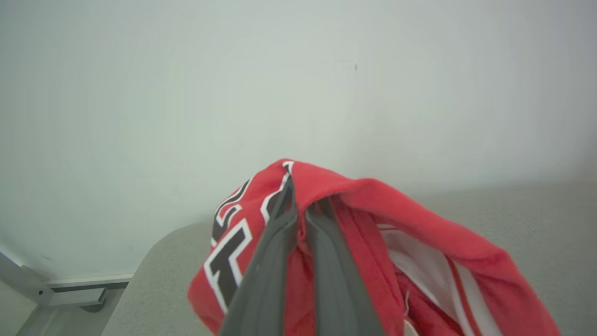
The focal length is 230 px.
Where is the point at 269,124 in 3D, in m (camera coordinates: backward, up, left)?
(-0.442, 0.072, 0.053)

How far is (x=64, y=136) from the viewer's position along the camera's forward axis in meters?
0.435

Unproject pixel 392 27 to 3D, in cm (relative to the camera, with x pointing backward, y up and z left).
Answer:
(-36.5, 21.8, -15.5)

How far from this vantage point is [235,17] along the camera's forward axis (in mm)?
349

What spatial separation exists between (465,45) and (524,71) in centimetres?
14.5

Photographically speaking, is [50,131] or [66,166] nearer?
[50,131]

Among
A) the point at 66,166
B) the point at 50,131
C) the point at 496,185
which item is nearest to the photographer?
the point at 50,131

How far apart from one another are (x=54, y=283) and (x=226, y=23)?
88.4cm

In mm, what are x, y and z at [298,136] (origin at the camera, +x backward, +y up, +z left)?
(-459, 49, -3)

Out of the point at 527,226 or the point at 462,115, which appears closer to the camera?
the point at 527,226

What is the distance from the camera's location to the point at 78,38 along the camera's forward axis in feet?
1.149

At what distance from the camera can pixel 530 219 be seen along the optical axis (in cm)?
36.2

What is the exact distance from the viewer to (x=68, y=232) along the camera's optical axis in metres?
0.576

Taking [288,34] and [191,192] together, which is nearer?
[288,34]

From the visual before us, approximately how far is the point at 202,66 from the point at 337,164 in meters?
0.320

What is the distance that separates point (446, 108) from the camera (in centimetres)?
44.3

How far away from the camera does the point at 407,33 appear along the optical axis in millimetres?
371

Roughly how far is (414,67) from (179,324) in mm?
537

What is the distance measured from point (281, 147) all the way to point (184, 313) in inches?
12.33

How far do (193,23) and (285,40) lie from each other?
0.145 metres

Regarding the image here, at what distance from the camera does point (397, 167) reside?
0.511m

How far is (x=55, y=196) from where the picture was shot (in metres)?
0.512

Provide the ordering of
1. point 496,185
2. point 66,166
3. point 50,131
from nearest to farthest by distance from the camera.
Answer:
point 50,131 → point 66,166 → point 496,185
